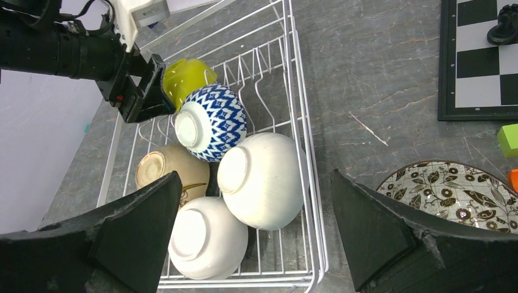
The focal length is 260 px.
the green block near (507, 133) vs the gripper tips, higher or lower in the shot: higher
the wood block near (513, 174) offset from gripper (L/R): 23.3 centimeters to the right
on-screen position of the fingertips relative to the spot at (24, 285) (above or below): above
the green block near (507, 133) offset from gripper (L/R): 23.3 centimeters to the right
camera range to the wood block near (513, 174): 23.7 centimeters
